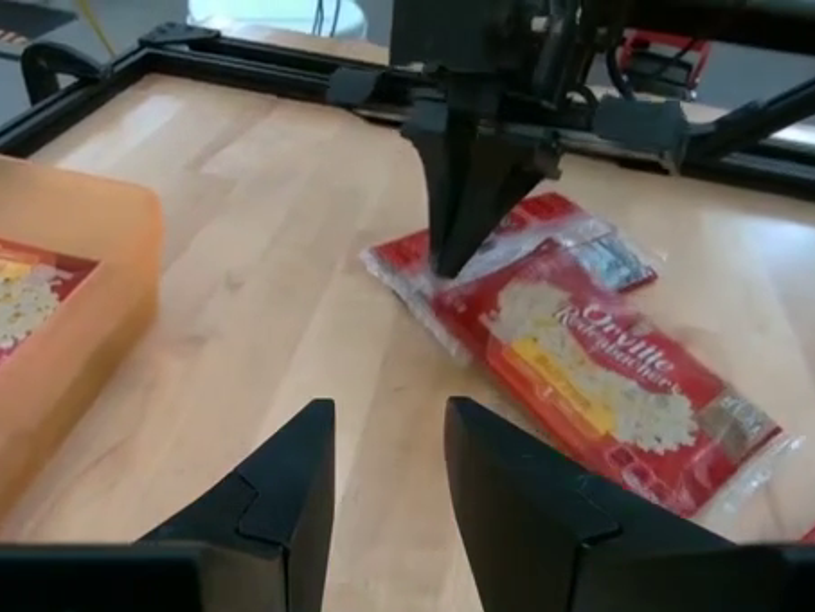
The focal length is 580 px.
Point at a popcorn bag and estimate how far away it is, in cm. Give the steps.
Position in the image: (644, 416)
Opposite edges: (482, 279), (725, 483)
Apparent span = sqrt((725 - 482)**2 + (483 - 279)**2) = 317 px
True span ~ 15.3 cm
Depth = focal length * true span / apparent span = 580 * 15.3 / 317 = 28.0 cm
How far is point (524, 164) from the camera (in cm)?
28.8
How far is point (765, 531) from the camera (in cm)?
25.2
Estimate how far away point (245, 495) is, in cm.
6.8
